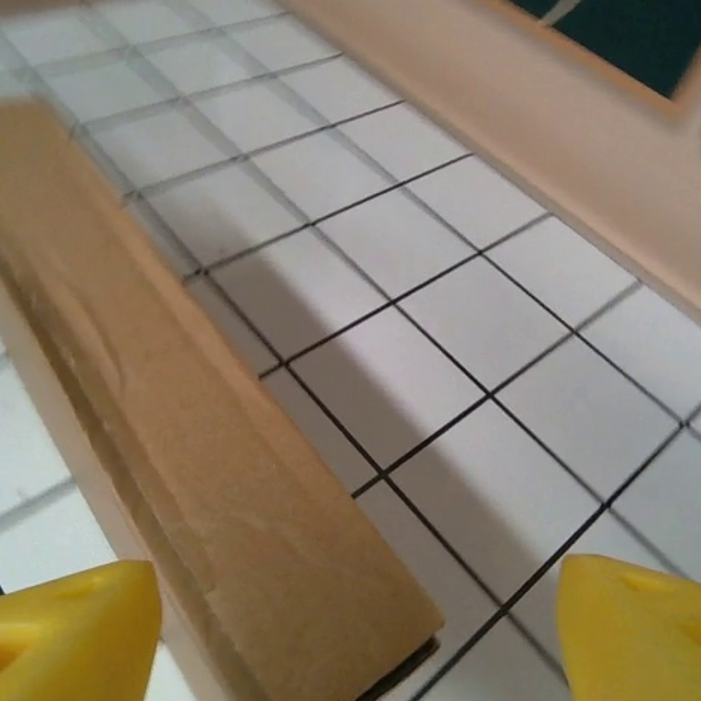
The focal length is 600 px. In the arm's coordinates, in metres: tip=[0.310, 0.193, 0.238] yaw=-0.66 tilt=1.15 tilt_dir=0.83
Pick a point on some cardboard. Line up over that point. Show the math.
Cardboard: at (302, 611)
Going straight down, the gripper lands at: (314, 678)
Gap right in the picture ≈ -0.003 m
Gap up in the picture ≈ 0.015 m
Picture right, in the arm's axes = (cos(yaw), sin(yaw)) = (cos(-0.66), sin(-0.66)) = (0.790, -0.613)
Picture up, in the arm's axes = (-sin(yaw), cos(yaw)) = (0.613, 0.790)
Move = gap right × picture right + gap up × picture up = -0.003 × (0.790, -0.613) + 0.015 × (0.613, 0.790) = (0.007, 0.014) m
Goal = tip + move = (0.310, 0.193) + (0.007, 0.014) = (0.317, 0.207) m
Distance to move = √(0.007² + 0.014²) = 0.016 m
Lined up already (within 0.02 m)? 0.016 < 0.02, so yes
